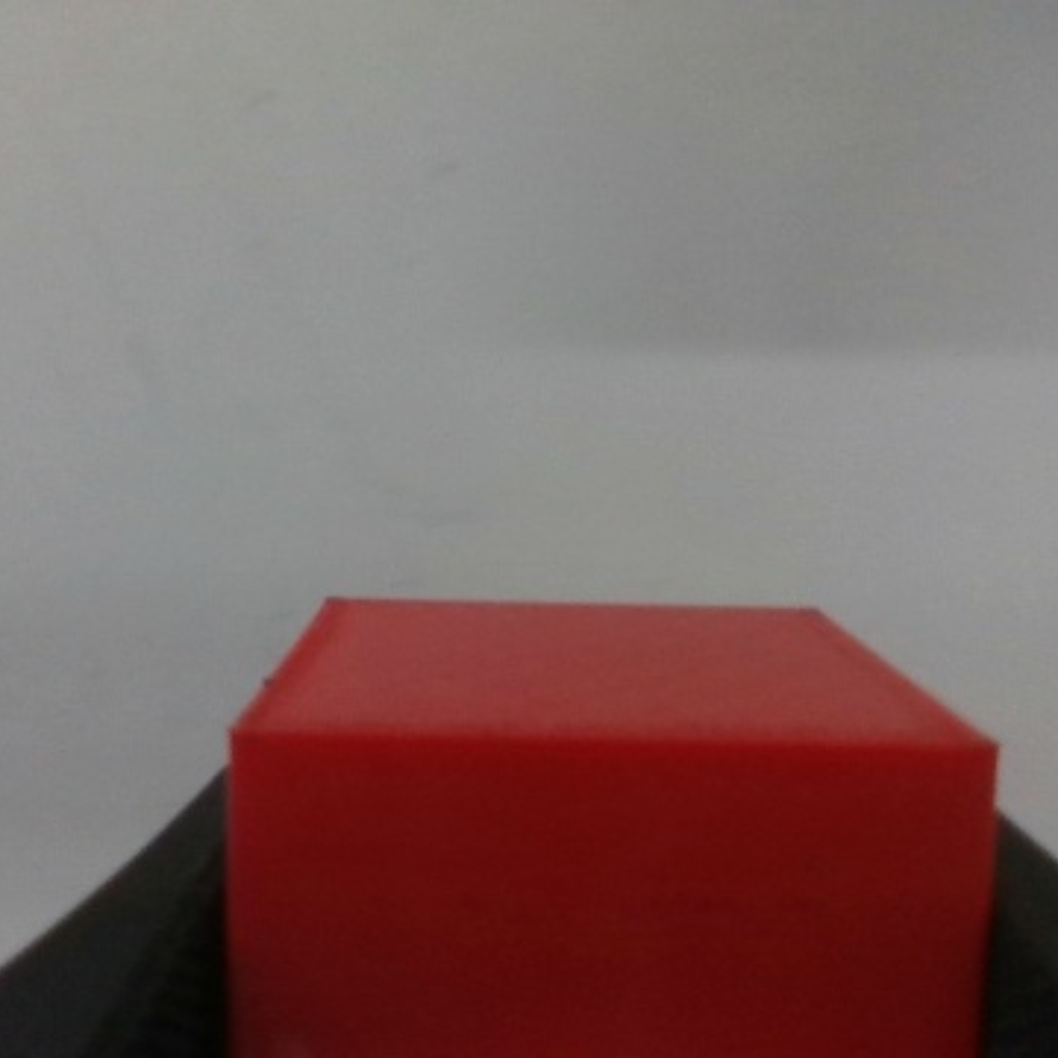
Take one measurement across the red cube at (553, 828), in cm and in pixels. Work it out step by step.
Real size ≈ 5.4 cm
Edge pixels: (230, 828), (994, 828)
Size in the image = 994 - 230 = 764 px
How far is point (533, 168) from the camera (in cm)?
21.1
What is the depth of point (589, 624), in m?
0.15
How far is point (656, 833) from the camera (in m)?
0.08
